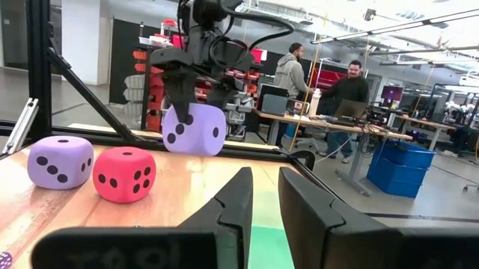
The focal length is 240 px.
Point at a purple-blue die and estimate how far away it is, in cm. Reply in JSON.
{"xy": [60, 156], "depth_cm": 42.3}
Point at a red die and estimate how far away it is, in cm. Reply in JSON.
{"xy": [125, 165], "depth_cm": 41.9}
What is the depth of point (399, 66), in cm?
529.0
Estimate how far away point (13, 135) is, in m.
0.562
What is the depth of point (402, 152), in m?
2.842
